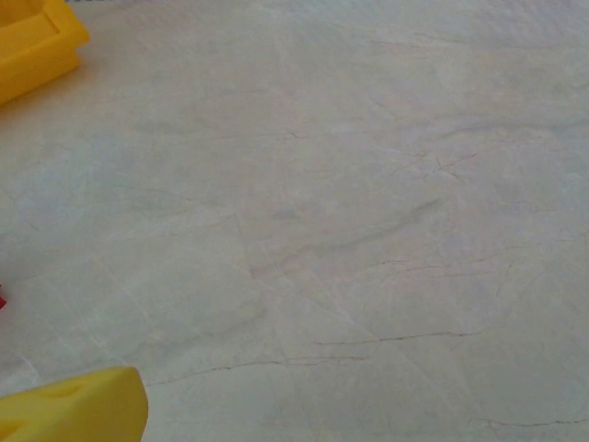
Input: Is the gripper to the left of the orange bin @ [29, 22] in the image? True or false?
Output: False
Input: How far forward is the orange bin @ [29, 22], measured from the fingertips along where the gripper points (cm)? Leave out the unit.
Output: 24.4
